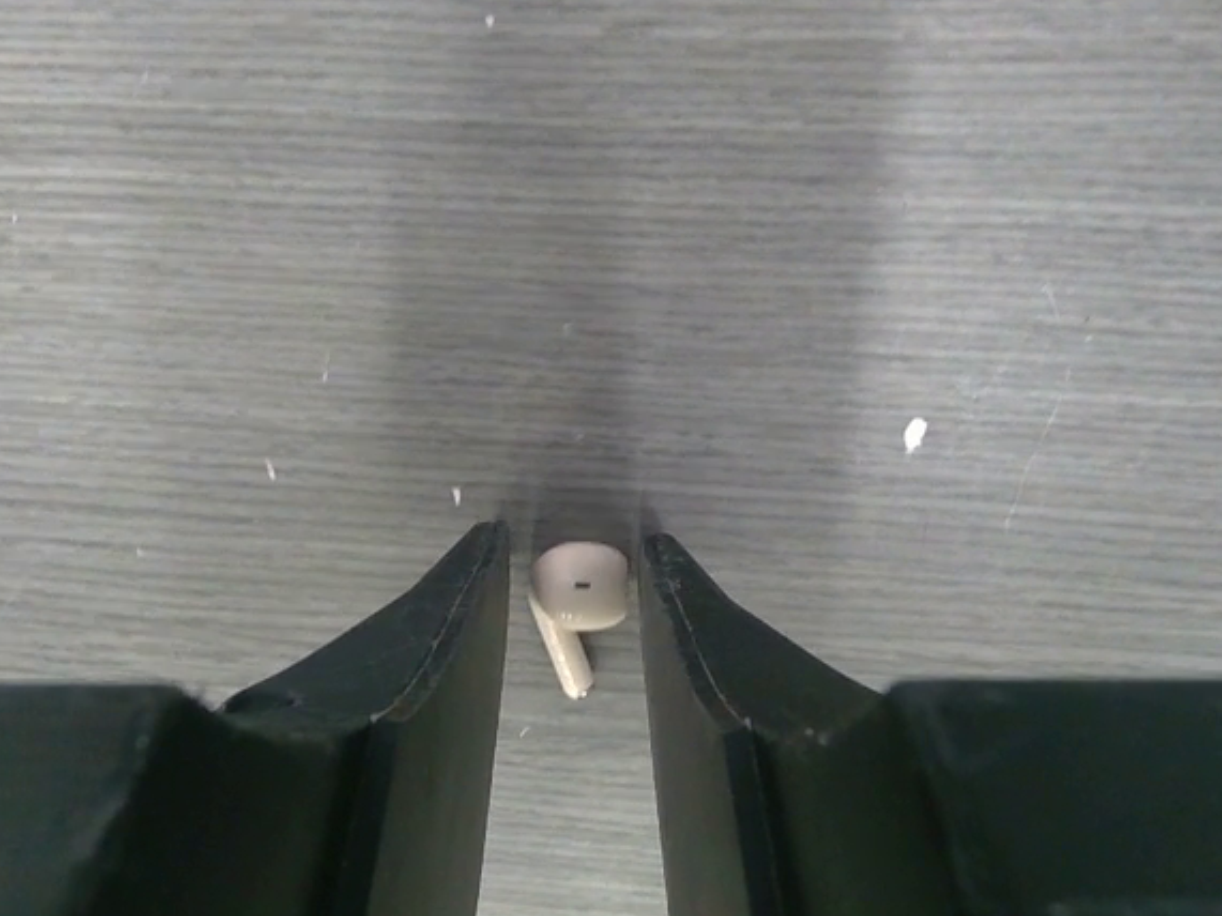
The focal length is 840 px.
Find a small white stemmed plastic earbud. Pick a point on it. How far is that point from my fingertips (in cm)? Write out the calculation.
Where the fingertips would meet: pixel (569, 556), depth: about 14.9 cm
Small white stemmed plastic earbud: pixel (578, 578), depth: about 14.7 cm
Ahead = object depth - fingertip depth = 14.7 - 14.9 = -0.2 cm
Right of the fingertips: about 0.2 cm
Down from the fingertips: about 0.4 cm
Total distance = sqrt(ahead^2 + right^2 + down^2) = sqrt((-0.2)^2 + 0.2^2 + 0.4^2) = 0.5 cm
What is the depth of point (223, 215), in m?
0.14
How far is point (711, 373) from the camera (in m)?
0.14
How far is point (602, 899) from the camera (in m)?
0.17
